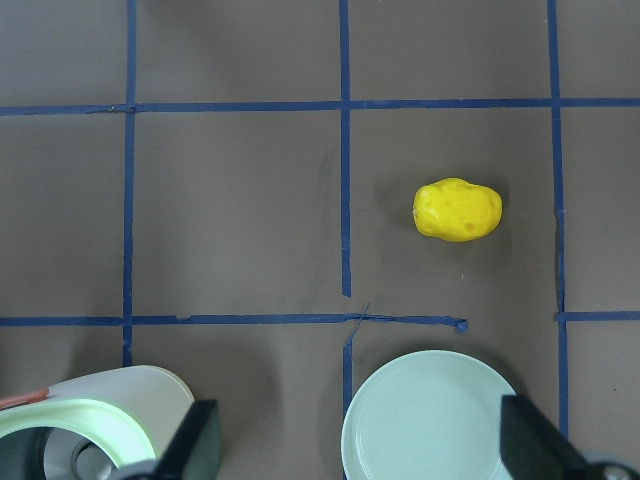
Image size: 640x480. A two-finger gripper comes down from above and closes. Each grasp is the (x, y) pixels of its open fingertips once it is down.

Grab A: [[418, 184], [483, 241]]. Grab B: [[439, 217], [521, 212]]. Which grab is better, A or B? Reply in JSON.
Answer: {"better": "A", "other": "finger_hits_object"}

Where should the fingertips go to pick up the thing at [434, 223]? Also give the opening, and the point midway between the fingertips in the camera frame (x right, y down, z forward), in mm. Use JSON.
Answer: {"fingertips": [[443, 250], [464, 173]], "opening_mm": 84, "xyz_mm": [134, -26, 485]}

